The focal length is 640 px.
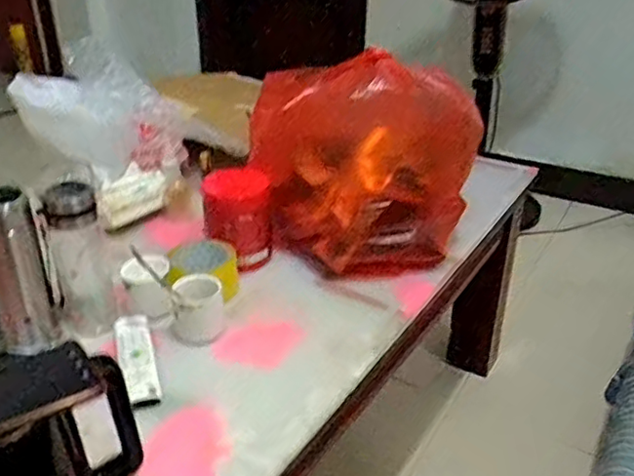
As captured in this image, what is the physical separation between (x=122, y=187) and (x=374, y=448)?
2.948 feet

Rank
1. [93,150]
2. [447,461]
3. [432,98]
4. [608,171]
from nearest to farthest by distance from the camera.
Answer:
[432,98] < [93,150] < [447,461] < [608,171]

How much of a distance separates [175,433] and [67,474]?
16.5 centimetres

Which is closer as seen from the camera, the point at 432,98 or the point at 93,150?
the point at 432,98

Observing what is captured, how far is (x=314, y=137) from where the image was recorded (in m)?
0.946

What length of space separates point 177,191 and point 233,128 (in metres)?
0.381

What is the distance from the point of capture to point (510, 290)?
151.8 cm

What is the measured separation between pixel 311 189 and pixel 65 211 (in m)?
0.351

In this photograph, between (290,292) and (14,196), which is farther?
(290,292)

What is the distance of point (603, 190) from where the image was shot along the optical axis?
7.533 feet

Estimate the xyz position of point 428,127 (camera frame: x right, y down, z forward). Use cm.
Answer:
(16.3, -16.2, 93.0)

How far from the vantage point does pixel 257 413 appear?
0.730 metres

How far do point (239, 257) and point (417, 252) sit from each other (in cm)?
27.0

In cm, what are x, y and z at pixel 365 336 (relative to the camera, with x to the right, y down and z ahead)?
(6.6, 13.4, 86.9)

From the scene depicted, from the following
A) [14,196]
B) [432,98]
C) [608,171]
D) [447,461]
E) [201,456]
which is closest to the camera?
[201,456]

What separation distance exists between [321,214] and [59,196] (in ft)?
1.219

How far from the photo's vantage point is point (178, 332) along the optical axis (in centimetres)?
85.6

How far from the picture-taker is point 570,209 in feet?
7.118

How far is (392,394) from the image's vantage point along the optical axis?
1538mm

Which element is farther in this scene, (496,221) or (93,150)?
(496,221)

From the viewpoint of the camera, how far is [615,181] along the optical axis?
7.167 feet

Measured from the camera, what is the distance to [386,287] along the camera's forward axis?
0.933m

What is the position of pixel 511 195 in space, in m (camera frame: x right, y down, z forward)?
(0.398, -0.087, 1.300)
